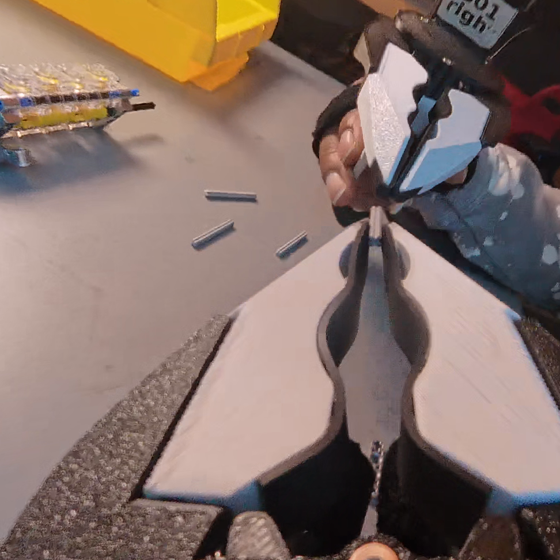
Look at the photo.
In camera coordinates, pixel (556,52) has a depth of 1218 millimetres.
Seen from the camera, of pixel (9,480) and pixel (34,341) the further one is pixel (34,341).
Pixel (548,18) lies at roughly 1264 millimetres from the camera.
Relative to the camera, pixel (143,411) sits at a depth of 83 millimetres.
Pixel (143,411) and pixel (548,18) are 1670 millimetres apart.
